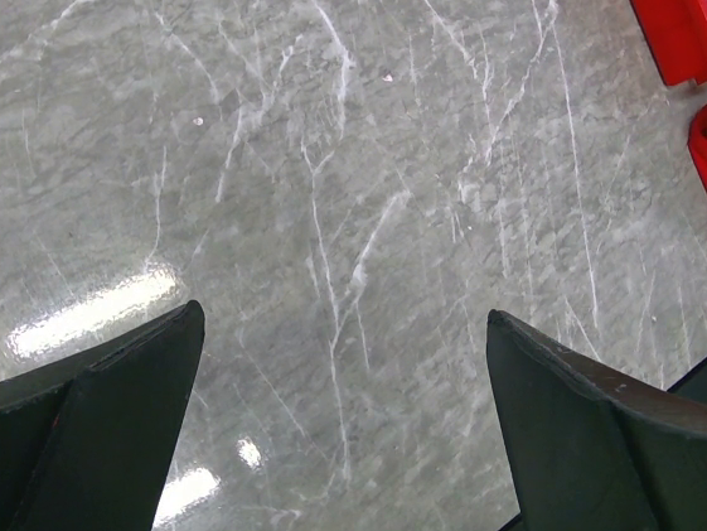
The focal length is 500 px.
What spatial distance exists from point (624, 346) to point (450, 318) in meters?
0.210

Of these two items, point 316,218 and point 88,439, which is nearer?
point 88,439

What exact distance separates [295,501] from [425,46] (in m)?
0.421

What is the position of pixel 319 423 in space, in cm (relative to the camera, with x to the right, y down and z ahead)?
(-2.7, 12.7, 39.8)

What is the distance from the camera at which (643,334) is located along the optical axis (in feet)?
1.709

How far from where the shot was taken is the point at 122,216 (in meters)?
0.368

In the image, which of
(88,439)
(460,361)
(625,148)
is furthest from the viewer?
(625,148)

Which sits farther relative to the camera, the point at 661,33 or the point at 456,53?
the point at 661,33

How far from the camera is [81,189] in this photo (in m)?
0.361

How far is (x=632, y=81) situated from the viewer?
560 millimetres

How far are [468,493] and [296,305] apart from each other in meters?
0.226

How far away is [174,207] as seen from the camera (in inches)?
14.99

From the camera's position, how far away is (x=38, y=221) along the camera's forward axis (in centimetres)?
34.9

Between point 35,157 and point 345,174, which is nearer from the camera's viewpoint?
point 35,157

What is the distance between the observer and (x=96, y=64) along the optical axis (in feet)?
1.226

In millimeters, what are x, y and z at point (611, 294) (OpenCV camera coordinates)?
(273, 31, 513)

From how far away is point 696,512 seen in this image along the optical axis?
0.187 feet

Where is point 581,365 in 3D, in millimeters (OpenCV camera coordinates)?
(47, 20, 99)

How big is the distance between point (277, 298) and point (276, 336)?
30 mm

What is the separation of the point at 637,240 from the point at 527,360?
505 mm

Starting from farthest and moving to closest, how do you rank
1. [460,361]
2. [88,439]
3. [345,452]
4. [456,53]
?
[456,53]
[460,361]
[345,452]
[88,439]

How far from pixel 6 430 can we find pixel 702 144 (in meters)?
0.699

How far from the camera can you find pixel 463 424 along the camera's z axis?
1.443ft
